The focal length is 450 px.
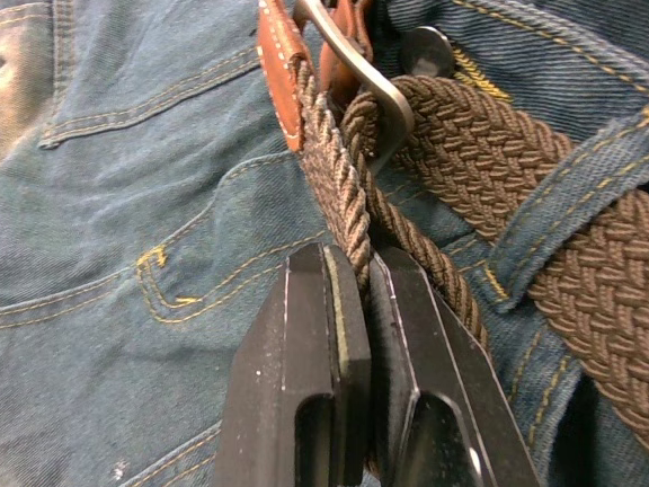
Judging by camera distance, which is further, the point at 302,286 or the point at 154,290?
the point at 154,290

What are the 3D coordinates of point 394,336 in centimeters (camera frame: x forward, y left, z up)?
(6.4, -1.0, -1.3)

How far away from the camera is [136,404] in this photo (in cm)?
16.1

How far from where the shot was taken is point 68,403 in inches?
6.99

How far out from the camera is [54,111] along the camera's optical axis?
0.811ft

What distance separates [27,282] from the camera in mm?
206

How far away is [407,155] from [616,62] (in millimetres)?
48

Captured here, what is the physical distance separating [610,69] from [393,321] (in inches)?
2.60

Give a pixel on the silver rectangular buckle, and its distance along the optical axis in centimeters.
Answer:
[350, 63], 9.5 centimeters

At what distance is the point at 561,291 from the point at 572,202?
1.7 centimetres

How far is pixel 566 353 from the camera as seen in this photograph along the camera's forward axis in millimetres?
85

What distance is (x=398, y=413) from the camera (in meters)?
0.060

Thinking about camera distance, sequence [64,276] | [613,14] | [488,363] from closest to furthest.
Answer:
[488,363]
[613,14]
[64,276]

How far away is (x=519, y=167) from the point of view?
0.302 ft

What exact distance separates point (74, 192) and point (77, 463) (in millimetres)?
124

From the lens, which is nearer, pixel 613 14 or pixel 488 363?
pixel 488 363

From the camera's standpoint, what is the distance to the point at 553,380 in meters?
0.085

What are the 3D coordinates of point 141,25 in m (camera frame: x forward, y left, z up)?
(0.243, 0.102, 0.122)
